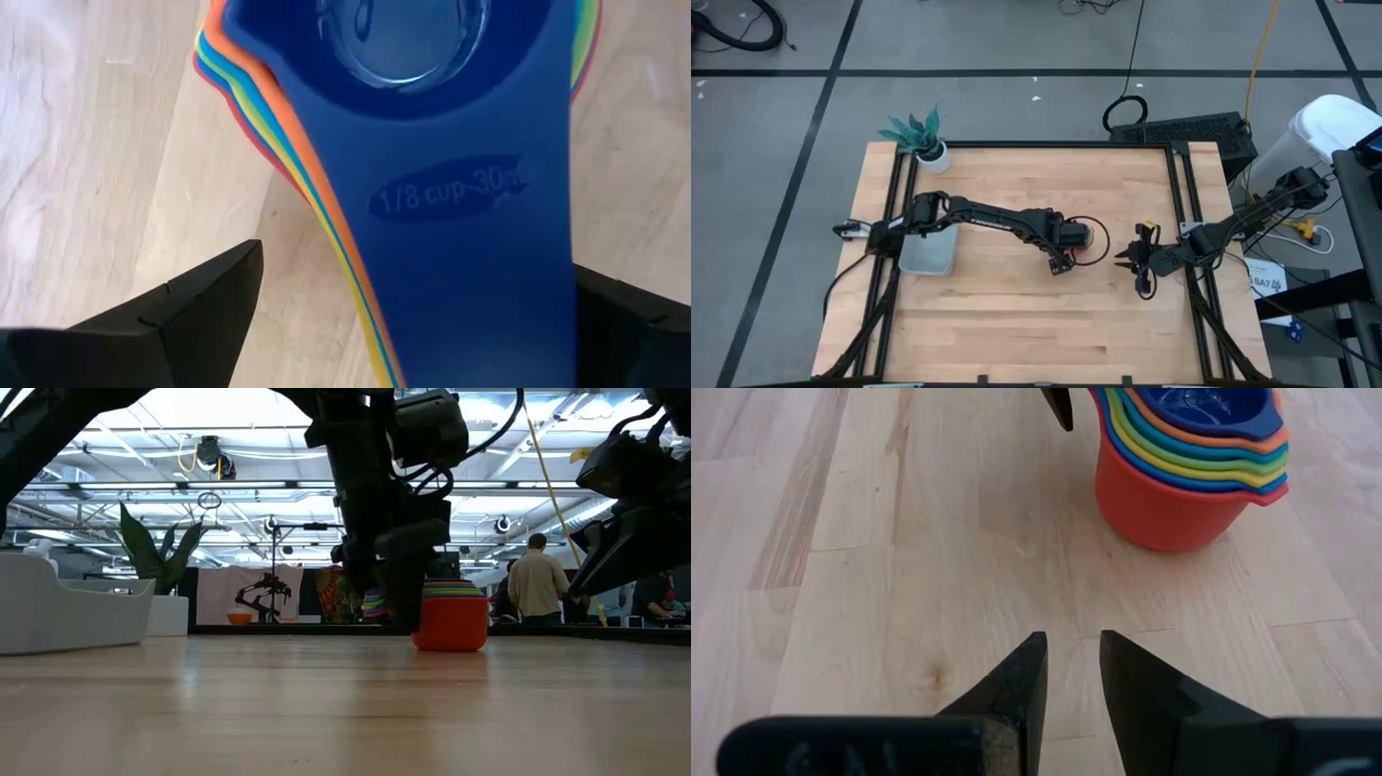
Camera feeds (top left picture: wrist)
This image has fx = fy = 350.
How far is the dark blue cup at <453, 162> laterally from where the fingertips are? Around 8 millimeters right.
